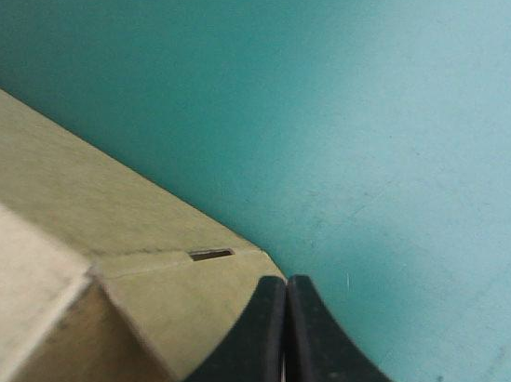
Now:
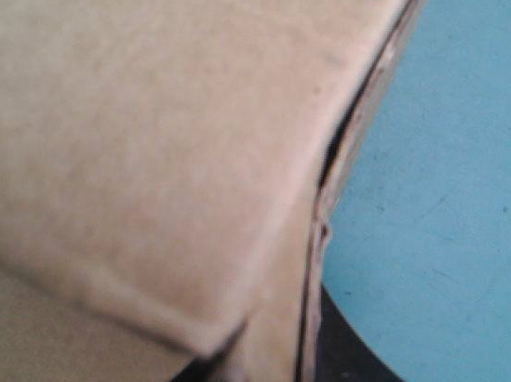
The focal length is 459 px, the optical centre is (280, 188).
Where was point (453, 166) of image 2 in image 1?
[387, 341]
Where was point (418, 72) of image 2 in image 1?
[343, 245]
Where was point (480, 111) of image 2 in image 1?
[409, 281]
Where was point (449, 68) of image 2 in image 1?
[373, 239]
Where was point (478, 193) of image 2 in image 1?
[414, 369]
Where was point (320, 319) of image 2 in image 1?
on the gripper
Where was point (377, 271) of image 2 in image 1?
out of view
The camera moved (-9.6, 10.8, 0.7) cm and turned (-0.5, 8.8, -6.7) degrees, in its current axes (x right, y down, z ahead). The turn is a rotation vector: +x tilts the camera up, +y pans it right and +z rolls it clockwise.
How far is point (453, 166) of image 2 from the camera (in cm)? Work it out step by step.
Same point in image 1: (387, 341)
Lens distortion: small
Corrected for the turn = (387, 341) rotated by (0.5, -8.8, 6.7) degrees = (297, 341)
Disparity in y = 341 − 166 = 175 px
Pixels from centre = 341 − 188 = 153 px
Depth = (focal length × move down − pixels from centre × move ahead) ÷ disparity = (459 × 10.8 − 153 × 0.7) ÷ 175 = (4957.2 − 107.1) ÷ 175 = 4850.1 ÷ 175 = 27.7 cm
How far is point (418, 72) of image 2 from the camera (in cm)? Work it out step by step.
Same point in image 1: (343, 245)
Lens distortion: small
Corrected for the turn = (343, 245) rotated by (0.5, -8.8, 6.7) degrees = (265, 243)
Disparity in y = 243 − 72 = 171 px
Pixels from centre = 243 − 188 = 55 px
Depth = (focal length × move down − pixels from centre × move ahead) ÷ disparity = (459 × 10.8 − 55 × 0.7) ÷ 171 = (4957.2 − 38.5) ÷ 171 = 4918.7 ÷ 171 = 28.8 cm
